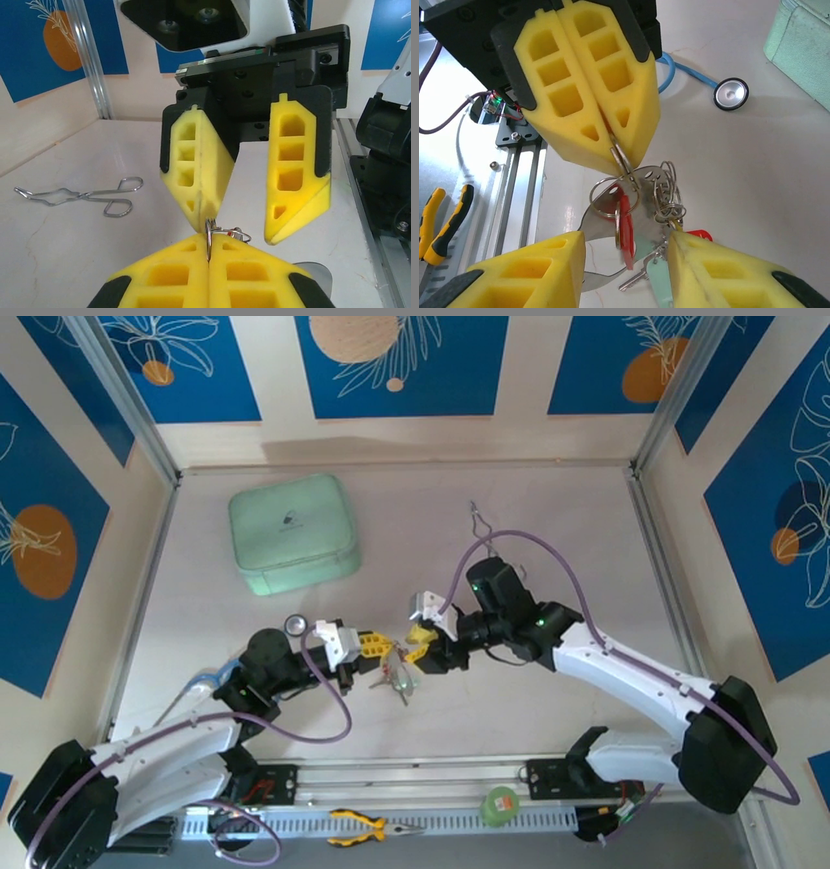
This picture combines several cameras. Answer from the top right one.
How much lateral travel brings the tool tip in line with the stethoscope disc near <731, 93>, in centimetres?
14.3 cm right
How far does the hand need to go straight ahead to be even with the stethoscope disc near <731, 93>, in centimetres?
approx. 27.6 cm
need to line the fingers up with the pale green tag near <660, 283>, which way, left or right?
right
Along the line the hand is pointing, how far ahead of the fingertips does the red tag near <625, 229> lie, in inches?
approx. 0.5 in
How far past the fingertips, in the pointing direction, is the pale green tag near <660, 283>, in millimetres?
approx. 88 mm
